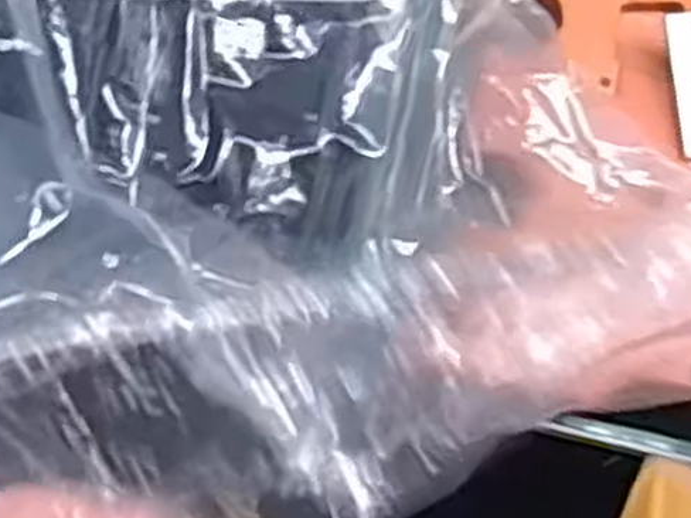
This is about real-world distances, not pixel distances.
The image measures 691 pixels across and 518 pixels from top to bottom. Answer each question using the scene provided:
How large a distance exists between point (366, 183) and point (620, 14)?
0.195 m

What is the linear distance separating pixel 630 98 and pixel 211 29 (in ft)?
0.626

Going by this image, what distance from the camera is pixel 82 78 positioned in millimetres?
187

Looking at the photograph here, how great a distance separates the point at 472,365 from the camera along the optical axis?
13.5 centimetres

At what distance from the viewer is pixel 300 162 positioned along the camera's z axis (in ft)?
0.604

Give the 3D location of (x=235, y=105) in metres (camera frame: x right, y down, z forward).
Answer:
(-0.019, -0.026, 0.188)

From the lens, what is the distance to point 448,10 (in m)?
0.197

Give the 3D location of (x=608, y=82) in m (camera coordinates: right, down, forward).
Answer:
(0.082, -0.055, 0.346)

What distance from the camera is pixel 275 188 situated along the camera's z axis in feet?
0.600

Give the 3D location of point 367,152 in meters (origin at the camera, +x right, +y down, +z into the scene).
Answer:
(0.004, -0.018, 0.187)

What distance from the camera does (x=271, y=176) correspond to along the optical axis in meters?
0.183

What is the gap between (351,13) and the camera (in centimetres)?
19.3

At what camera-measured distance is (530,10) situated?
0.232m

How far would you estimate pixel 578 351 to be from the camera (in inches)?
5.39

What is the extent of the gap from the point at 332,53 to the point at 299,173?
23 mm
